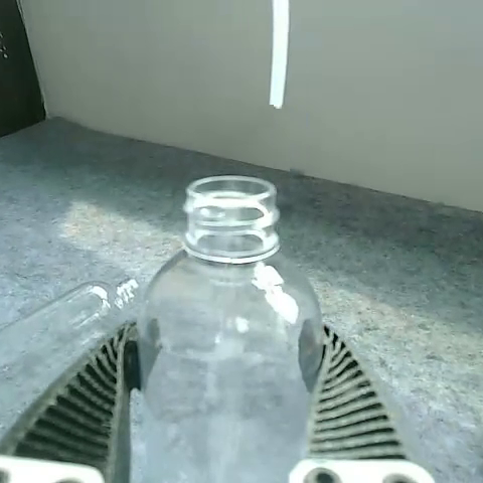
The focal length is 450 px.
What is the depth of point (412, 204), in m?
0.44
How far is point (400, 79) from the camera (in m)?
0.41
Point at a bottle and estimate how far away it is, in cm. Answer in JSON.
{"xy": [230, 347], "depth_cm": 9.6}
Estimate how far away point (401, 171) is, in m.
0.45
